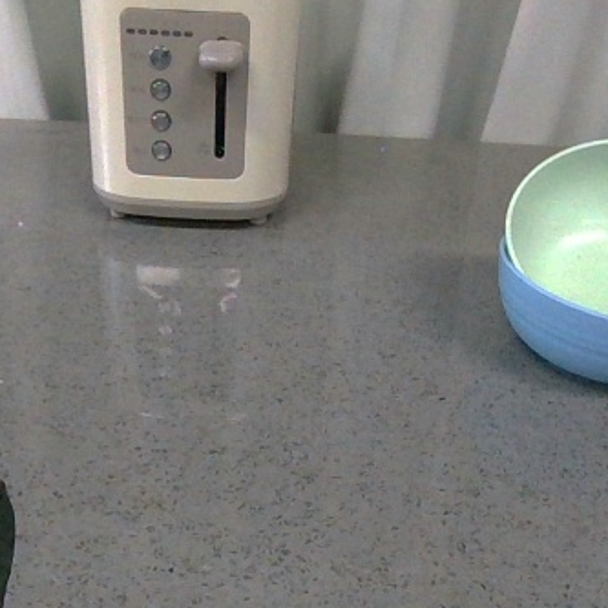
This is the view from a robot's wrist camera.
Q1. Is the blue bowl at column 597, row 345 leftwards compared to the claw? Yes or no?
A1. no

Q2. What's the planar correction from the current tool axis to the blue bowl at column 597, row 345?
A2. It's 16.4 cm to the right and 10.2 cm down.

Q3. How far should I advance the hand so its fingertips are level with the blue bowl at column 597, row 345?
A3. 22.9 cm or so.

